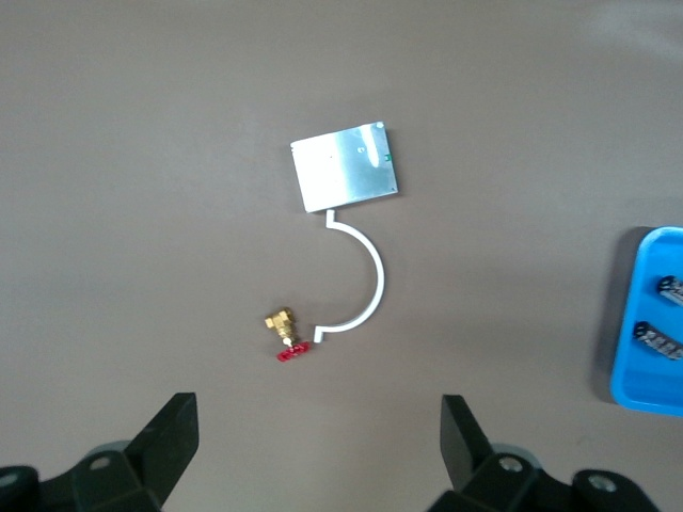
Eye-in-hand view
how far away is point (129, 140) from point (295, 200)
Measure in inches. Reply in plain English. Roughly 10.7 inches in a straight line.
Determine the distance from point (505, 74) to point (539, 65). Measure in inches. Reply in plain English. Roughly 1.9 inches.
Give me the depth of point (439, 286). Measure in inches. Reply in plain English. About 24.2 inches from the camera.
distance camera point (59, 228)
Measure in inches. Reply in plain English. Approximately 25.6 inches.
